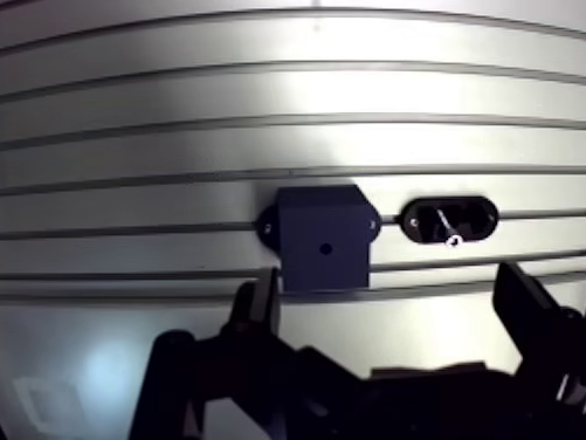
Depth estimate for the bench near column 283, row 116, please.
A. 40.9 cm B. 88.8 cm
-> A. 40.9 cm
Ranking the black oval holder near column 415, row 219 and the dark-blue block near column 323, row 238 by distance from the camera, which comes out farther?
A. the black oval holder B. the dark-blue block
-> A. the black oval holder
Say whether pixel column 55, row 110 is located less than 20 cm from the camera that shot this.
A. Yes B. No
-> B. No
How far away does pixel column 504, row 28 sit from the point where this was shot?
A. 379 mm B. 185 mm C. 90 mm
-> A. 379 mm
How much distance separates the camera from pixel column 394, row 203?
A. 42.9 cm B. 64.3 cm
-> A. 42.9 cm
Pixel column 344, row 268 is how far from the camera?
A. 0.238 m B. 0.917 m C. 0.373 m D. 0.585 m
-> C. 0.373 m
